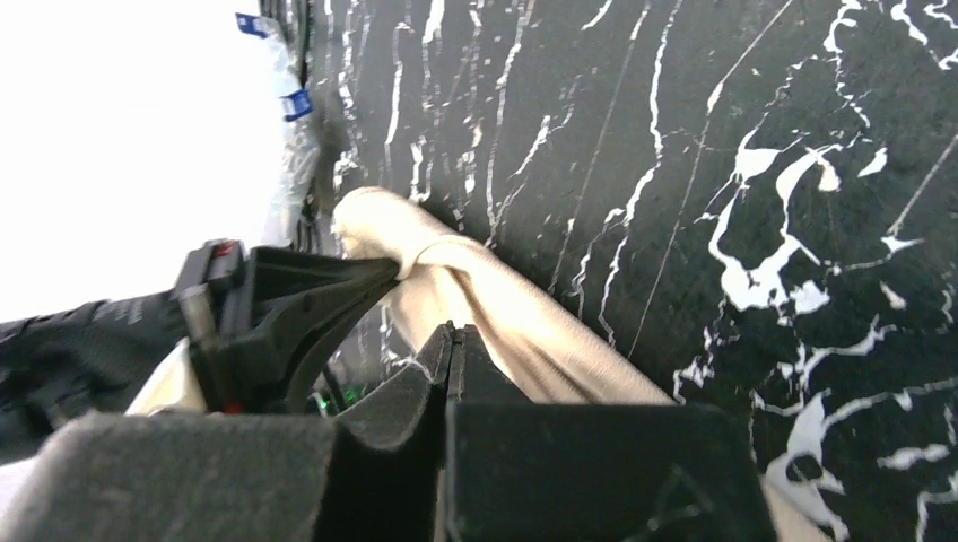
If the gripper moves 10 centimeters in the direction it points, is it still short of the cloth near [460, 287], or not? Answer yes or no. No.
